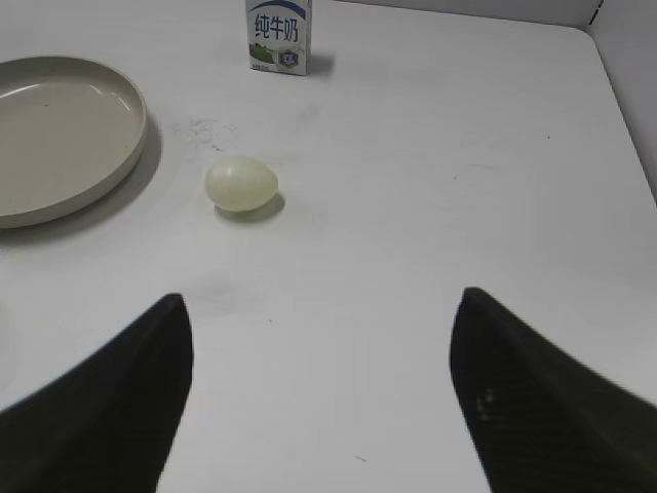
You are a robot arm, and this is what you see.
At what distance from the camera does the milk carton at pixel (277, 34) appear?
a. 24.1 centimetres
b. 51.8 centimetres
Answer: b. 51.8 centimetres
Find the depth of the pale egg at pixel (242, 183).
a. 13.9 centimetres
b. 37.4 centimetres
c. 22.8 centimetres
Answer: b. 37.4 centimetres
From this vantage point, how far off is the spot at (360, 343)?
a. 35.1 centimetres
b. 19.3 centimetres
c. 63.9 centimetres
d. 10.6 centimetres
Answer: a. 35.1 centimetres
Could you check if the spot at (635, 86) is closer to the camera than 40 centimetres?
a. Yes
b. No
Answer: b. No
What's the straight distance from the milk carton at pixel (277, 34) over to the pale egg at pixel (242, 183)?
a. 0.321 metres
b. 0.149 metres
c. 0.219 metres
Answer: c. 0.219 metres
